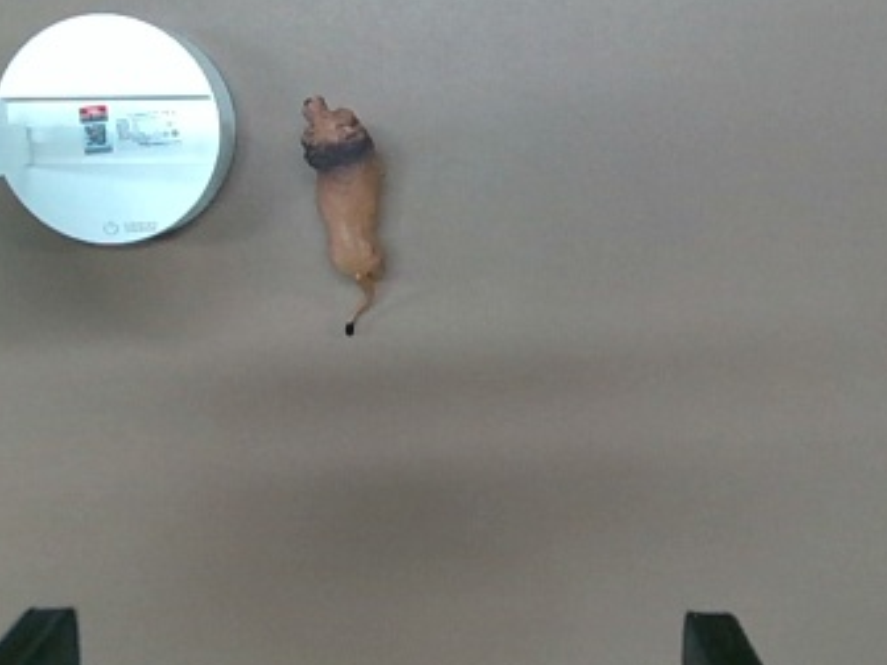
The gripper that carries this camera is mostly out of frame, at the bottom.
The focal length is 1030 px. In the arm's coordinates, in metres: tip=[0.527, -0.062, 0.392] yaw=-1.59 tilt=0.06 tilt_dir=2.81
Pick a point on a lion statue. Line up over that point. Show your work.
Lion statue: at (352, 212)
Going straight down, the gripper lands at: (445, 254)
Gap right in the image ≈ -0.045 m
Gap up in the image ≈ 0.028 m
Image right, in the arm's axes = (cos(yaw), sin(yaw)) = (cos(-1.59), sin(-1.59)) = (-0.019, -1.000)
Image up, in the arm's axes = (-sin(yaw), cos(yaw)) = (1.000, -0.019)
Move = gap right * image right + gap up * image up = -0.045 * (-0.019, -1.000) + 0.028 * (1.000, -0.019) = (0.029, 0.044) m
Target = tip + move = (0.527, -0.062) + (0.029, 0.044) = (0.556, -0.018) m
Length of the move = sqrt(0.029^2 + 0.044^2) = 0.053 m
Lined up before moving (within 0.02 m)? 0.053 >= 0.02, so no
